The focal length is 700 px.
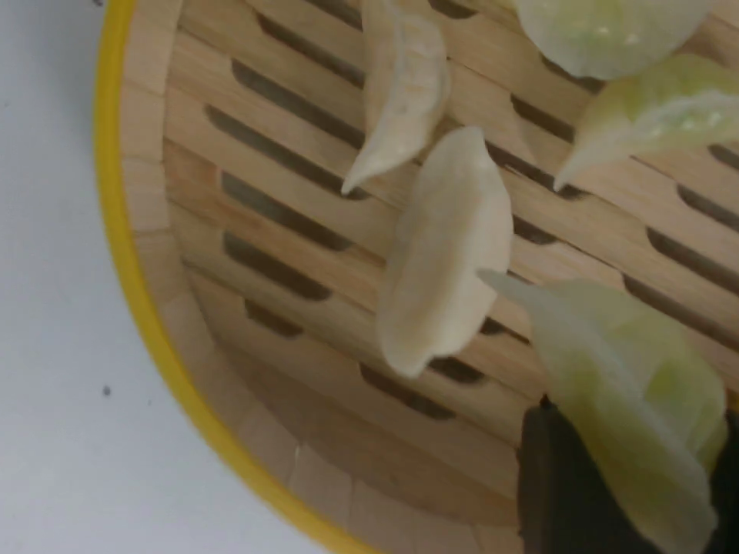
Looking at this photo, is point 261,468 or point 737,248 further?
point 737,248

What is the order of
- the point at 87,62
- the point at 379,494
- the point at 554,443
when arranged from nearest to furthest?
the point at 554,443 → the point at 379,494 → the point at 87,62

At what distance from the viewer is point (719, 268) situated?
7.61 inches

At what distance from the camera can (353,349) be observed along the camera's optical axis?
0.199 m

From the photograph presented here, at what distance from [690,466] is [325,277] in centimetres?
11.7

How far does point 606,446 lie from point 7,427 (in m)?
0.207

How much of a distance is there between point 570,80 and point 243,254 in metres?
0.102

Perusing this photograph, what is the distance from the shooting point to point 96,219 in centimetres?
22.8

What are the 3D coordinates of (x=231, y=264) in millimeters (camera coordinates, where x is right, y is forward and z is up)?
(-40, 199, 4)

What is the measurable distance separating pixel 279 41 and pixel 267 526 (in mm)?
154

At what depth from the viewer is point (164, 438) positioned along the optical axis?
0.760 ft

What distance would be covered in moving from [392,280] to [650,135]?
74 millimetres

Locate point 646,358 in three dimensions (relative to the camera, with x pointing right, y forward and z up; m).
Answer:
(0.039, 0.099, -0.011)

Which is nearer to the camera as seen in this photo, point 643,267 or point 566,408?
point 566,408

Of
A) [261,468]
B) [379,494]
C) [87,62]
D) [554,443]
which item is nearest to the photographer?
[554,443]

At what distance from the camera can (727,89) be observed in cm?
16.9

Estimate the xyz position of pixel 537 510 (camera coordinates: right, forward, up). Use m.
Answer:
(0.021, 0.087, -0.029)

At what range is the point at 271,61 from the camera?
194 millimetres

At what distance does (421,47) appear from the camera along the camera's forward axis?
0.577 ft

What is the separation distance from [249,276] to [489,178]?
0.073 meters

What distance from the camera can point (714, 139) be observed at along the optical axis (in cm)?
17.7

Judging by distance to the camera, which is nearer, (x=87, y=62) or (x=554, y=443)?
(x=554, y=443)

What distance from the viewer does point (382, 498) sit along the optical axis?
186 millimetres
